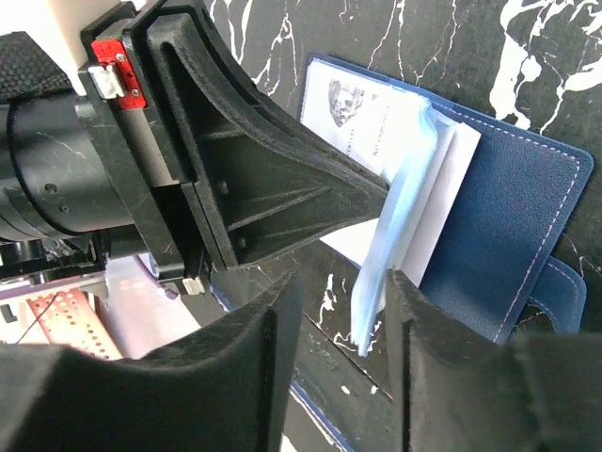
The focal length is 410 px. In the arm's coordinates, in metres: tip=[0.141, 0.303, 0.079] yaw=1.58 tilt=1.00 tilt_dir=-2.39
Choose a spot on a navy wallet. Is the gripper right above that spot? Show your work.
Navy wallet: at (493, 272)
Going straight down, the gripper lands at: (441, 248)
Offset right in the image ~ 0.026 m
Offset up in the image ~ -0.006 m
Image right, in the arm's axes = (cos(yaw), sin(yaw)) = (cos(1.58), sin(1.58)) = (-0.009, 1.000)
Image up, in the arm's axes = (-sin(yaw), cos(yaw)) = (-1.000, -0.009)
Move = offset right * image right + offset up * image up = 0.026 * (-0.009, 1.000) + (-0.006) * (-1.000, -0.009) = (0.006, 0.026) m
New position = tip + move = (0.141, 0.303) + (0.006, 0.026) = (0.147, 0.329) m
Distance to move = sqrt(0.006**2 + 0.026**2) = 0.027 m
Lined up (within 0.02 m)? 0.027 >= 0.02, so no
